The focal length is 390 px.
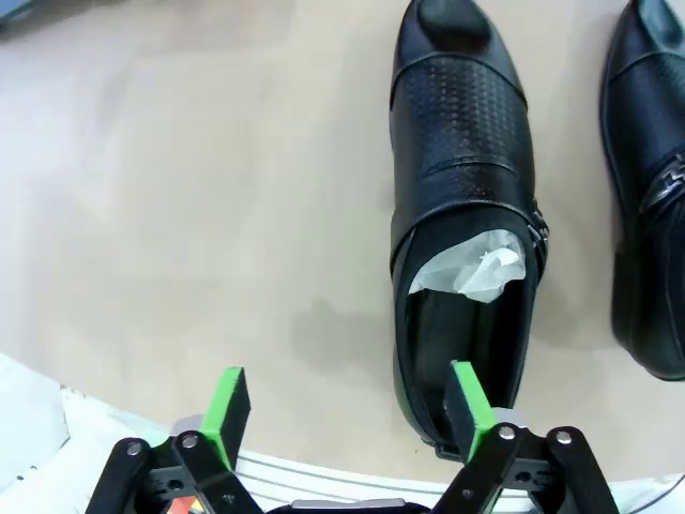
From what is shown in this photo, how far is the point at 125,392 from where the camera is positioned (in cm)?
30.8

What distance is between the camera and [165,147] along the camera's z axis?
10.60 inches

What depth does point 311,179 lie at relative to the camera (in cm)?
25.5

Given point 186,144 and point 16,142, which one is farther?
point 16,142

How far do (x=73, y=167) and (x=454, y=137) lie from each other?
32.0 cm

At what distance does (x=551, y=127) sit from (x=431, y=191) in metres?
0.130

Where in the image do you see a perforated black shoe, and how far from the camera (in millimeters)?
(459, 161), 165 millimeters

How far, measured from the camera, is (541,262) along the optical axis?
16.9cm

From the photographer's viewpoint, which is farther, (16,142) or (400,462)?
(16,142)

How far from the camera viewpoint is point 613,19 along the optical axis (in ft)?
0.654

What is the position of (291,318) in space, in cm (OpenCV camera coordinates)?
(-3.6, 3.8, 27.0)

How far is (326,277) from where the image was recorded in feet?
0.860

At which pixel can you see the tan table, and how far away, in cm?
(192, 213), 27.2 cm

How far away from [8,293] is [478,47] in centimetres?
50.8

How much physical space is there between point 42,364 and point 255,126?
348mm

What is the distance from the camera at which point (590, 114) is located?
0.710 feet

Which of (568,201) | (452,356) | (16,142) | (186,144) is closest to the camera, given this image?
(452,356)

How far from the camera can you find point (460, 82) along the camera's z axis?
0.184m

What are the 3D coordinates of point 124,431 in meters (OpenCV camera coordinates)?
(-0.311, 0.237, 0.459)
